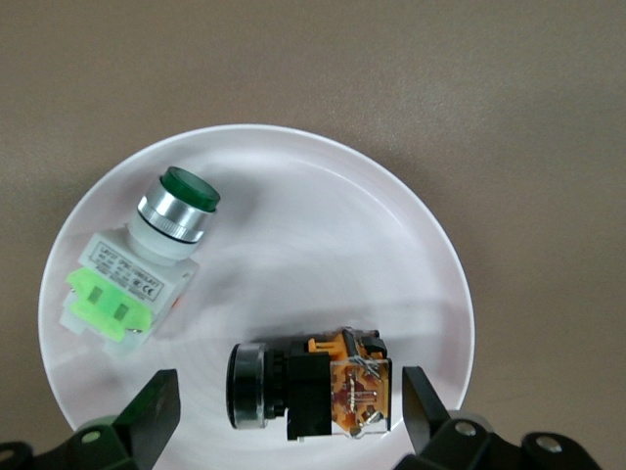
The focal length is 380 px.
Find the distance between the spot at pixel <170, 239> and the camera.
143 mm
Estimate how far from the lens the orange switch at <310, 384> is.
153 mm
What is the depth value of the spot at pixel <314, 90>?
157 mm
